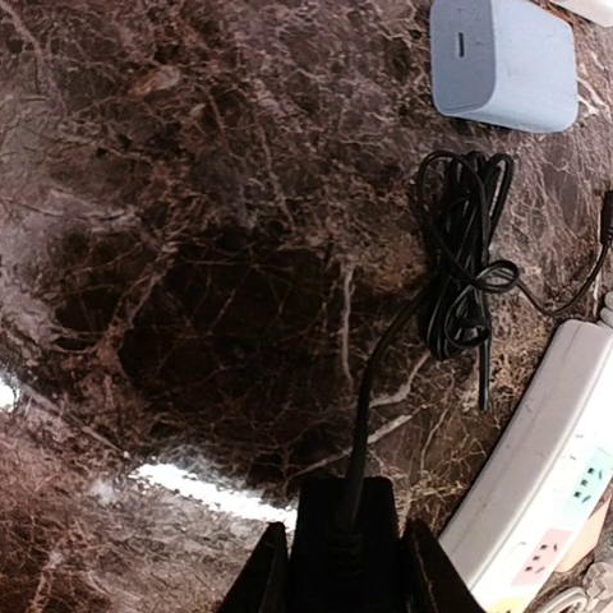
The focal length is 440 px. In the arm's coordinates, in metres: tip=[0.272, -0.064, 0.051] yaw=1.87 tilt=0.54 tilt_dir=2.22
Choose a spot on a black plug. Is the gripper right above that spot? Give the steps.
Black plug: pixel (346, 508)
Where the gripper would land: (348, 540)
Error right in the picture ≈ 0.002 m
Error up in the picture ≈ 0.004 m
Picture right, in the arm's axes = (cos(yaw), sin(yaw)) = (cos(1.87), sin(1.87)) = (-0.295, 0.956)
Picture up, in the arm's axes = (-sin(yaw), cos(yaw)) = (-0.956, -0.295)
Move = error right * picture right + error up * picture up = 0.002 * (-0.295, 0.956) + 0.004 * (-0.956, -0.295) = (-0.004, 0.001) m
New position = tip + move = (0.272, -0.064) + (-0.004, 0.001) = (0.268, -0.063) m
Length of the move = sqrt((-0.004)^2 + 0.001^2) = 0.004 m
Lined up (within 0.02 m)? 0.004 < 0.02, so yes
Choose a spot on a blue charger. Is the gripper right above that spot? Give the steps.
Blue charger: pixel (506, 58)
Where the gripper would land: (348, 540)
Error right in the picture ≈ 0.057 m
Error up in the picture ≈ 0.115 m
Picture right, in the arm's axes = (cos(yaw), sin(yaw)) = (cos(1.87), sin(1.87)) = (-0.295, 0.956)
Picture up, in the arm's axes = (-sin(yaw), cos(yaw)) = (-0.956, -0.295)
Move = error right * picture right + error up * picture up = 0.057 * (-0.295, 0.956) + 0.115 * (-0.956, -0.295) = (-0.127, 0.021) m
New position = tip + move = (0.272, -0.064) + (-0.127, 0.021) = (0.145, -0.043) m
Length of the move = sqrt((-0.127)^2 + 0.021^2) = 0.129 m
Lined up (within 0.02 m)? 0.129 >= 0.02, so no
